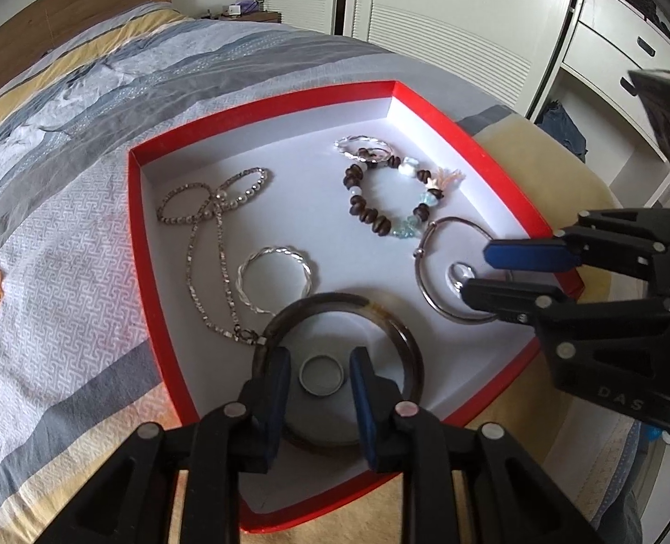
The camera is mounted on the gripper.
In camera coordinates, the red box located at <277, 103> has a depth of 16.8 centimeters.
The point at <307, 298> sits 13.5 centimeters from the camera.
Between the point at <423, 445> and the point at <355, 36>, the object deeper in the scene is the point at <355, 36>.
